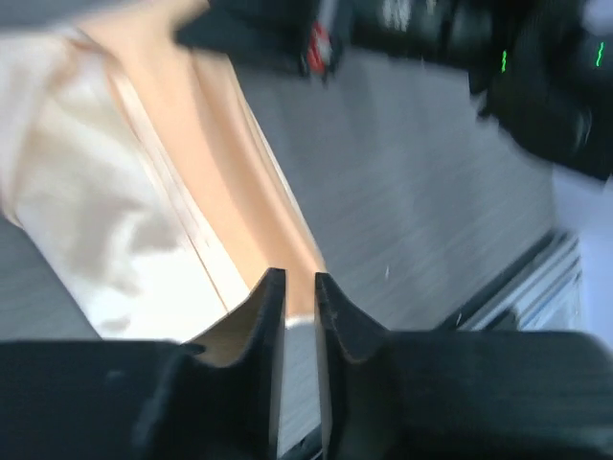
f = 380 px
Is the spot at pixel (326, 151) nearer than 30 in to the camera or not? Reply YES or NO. YES
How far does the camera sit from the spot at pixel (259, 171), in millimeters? Maybe 278 mm.
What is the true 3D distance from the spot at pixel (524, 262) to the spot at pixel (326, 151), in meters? 0.371 m or so.
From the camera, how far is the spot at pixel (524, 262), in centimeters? I'd estimate 52.0 cm.
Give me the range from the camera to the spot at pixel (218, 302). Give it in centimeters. Somewhere near 27.3 cm.
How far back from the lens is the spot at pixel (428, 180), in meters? It's 0.386 m away.
